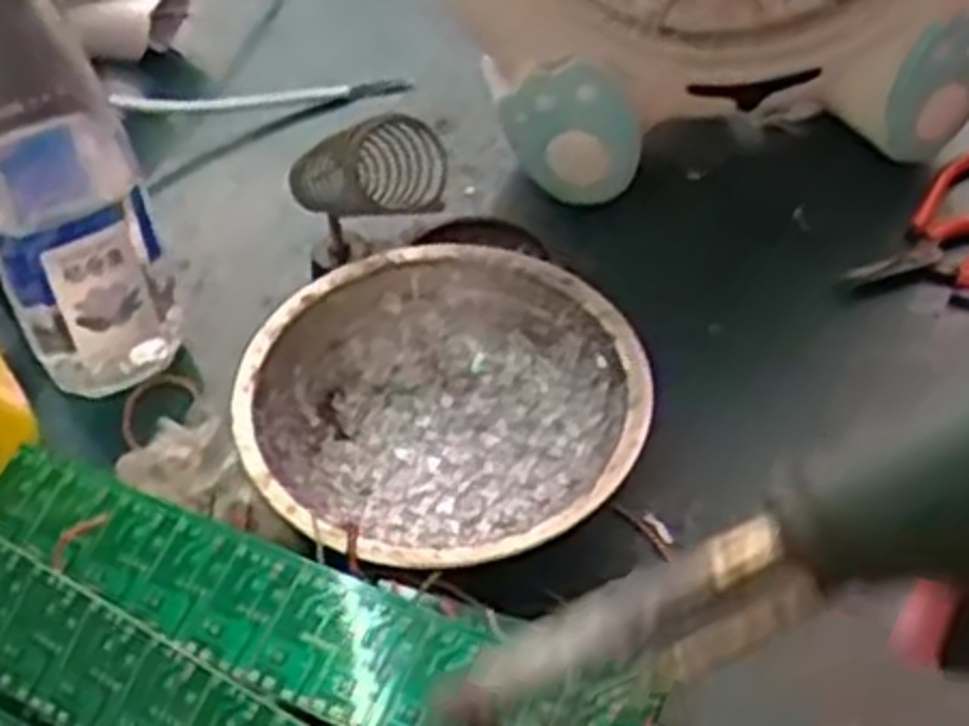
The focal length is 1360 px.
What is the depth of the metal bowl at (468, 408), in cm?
44.1
